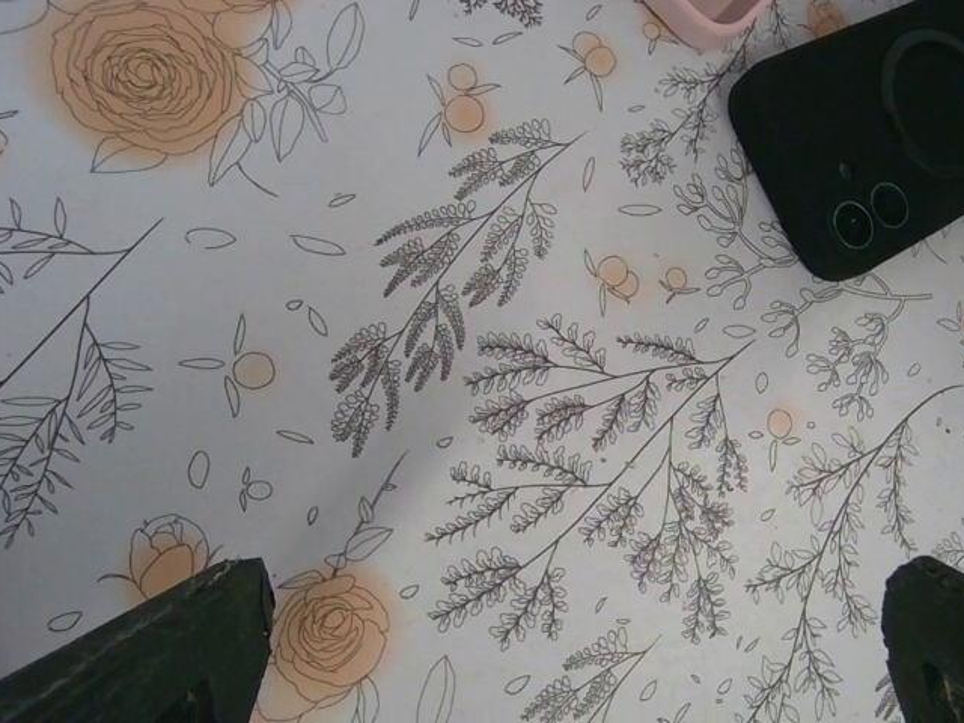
Relative to my fingers, the phone at (913, 112) is on my right.
Along the gripper's pointing direction, the phone at (913, 112) lies ahead of the fingertips by 166 mm.
